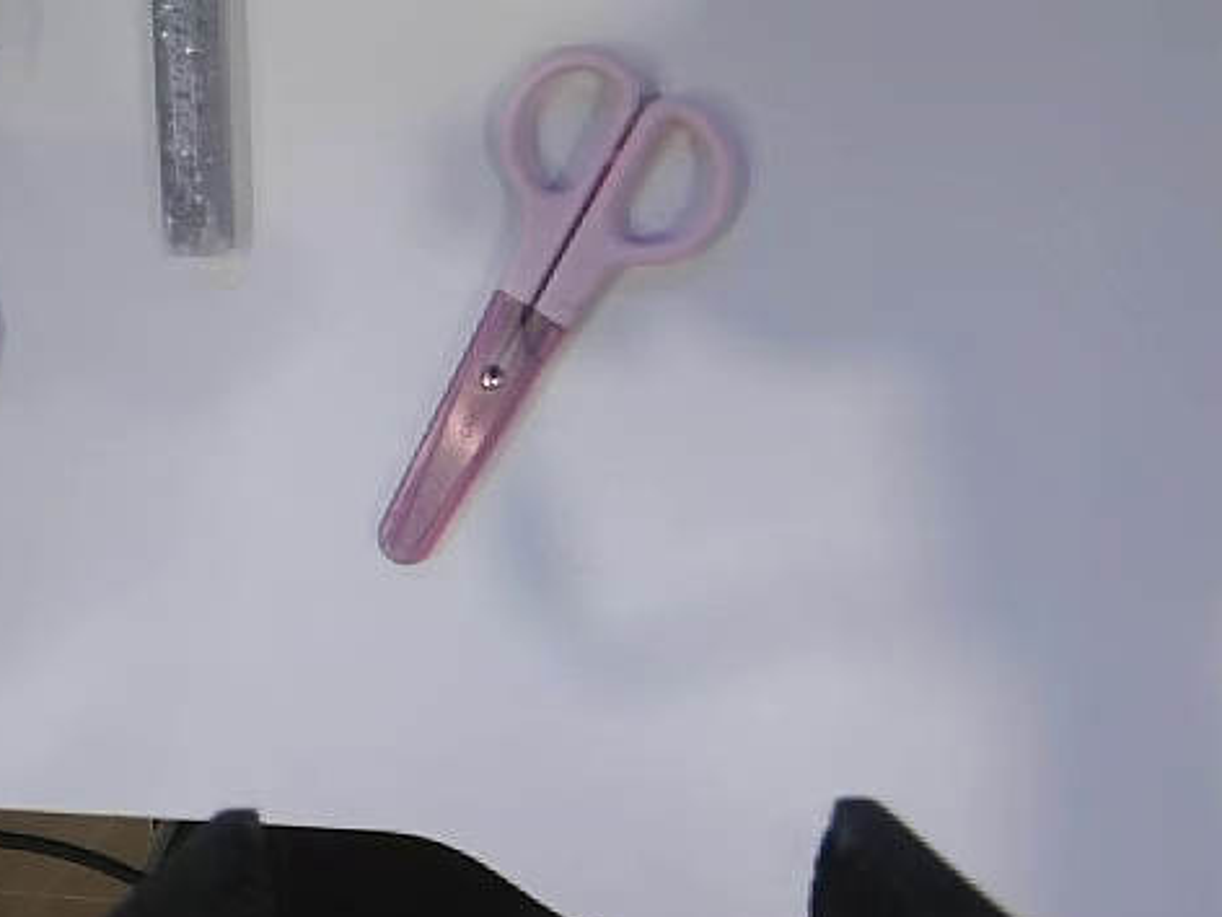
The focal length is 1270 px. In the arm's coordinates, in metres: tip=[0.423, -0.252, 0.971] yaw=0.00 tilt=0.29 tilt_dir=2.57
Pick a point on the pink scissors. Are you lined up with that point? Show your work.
Pink scissors: pixel (555, 288)
Where the gripper would land: (708, 480)
Offset right in the picture ≈ -0.035 m
Offset up in the picture ≈ 0.042 m
Picture right, in the arm's axes = (cos(yaw), sin(yaw)) = (cos(0.00), sin(0.00)) = (1.000, 0.000)
Picture up, in the arm's axes = (-sin(yaw), cos(yaw)) = (0.000, 1.000)
Move = offset right * picture right + offset up * picture up = -0.035 * (1.000, 0.000) + 0.042 * (0.000, 1.000) = (-0.035, 0.042) m
Target = tip + move = (0.423, -0.252) + (-0.035, 0.042) = (0.388, -0.210) m
Distance to move = sqrt((-0.035)^2 + 0.042^2) = 0.055 m
Lined up (within 0.02 m)? 0.055 >= 0.02, so no
